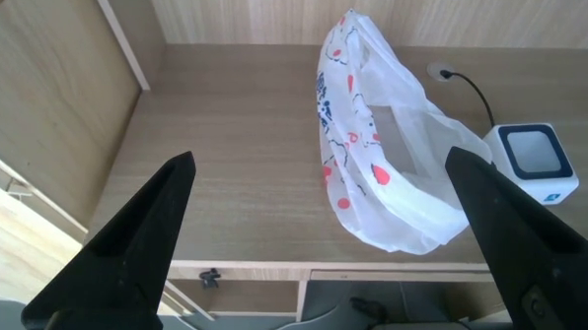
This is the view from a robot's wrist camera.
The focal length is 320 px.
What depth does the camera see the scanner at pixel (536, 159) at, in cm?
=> 42.4
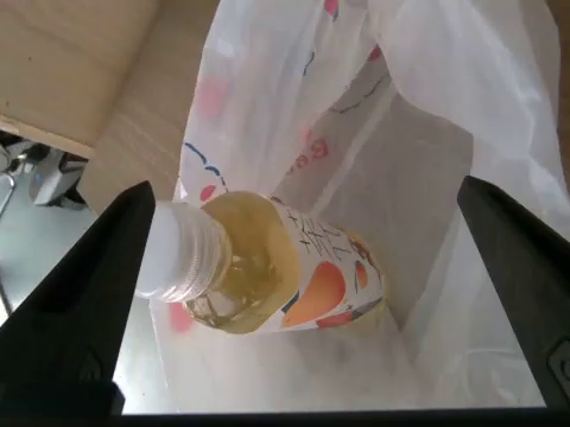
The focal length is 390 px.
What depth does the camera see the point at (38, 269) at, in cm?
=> 188.1
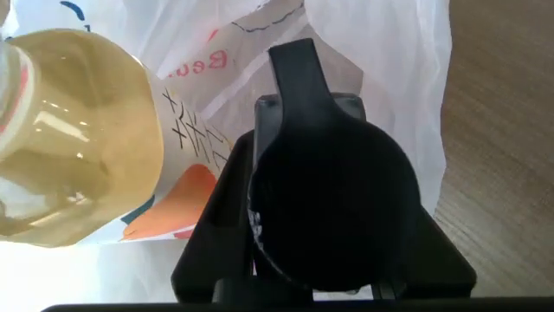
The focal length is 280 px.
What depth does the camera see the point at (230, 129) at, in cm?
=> 17.3
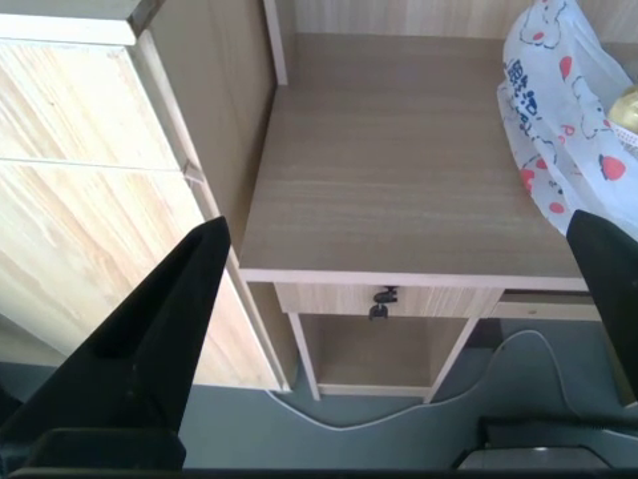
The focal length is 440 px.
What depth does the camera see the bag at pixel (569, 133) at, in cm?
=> 42.6
